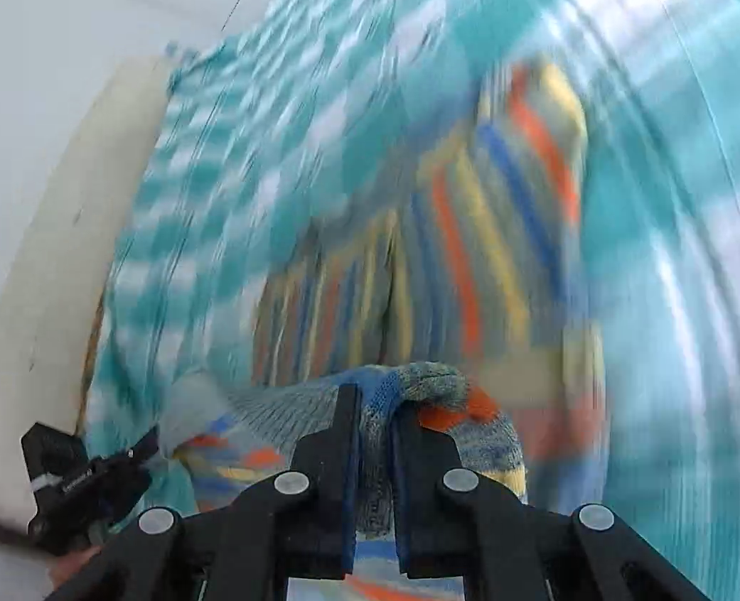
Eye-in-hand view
Q: Would you say point (352, 45) or point (173, 526) is farther from the camera?
A: point (352, 45)
Q: What distance is there between point (72, 31) and point (352, 45) (cm)? Just the number.
A: 185.6
Q: Ranking point (687, 170) and point (72, 31) by distance from the camera, which comes out farther?
A: point (72, 31)
Q: Check which of point (595, 513) and point (563, 354) is farther from the camera.
A: point (563, 354)
Q: Estimate the real-world distance between point (173, 526) and point (687, 170). [cm] Just the number.
A: 19.3
Q: What distance separates point (50, 261) from the camera (cm)? Just the number.
A: 98.1
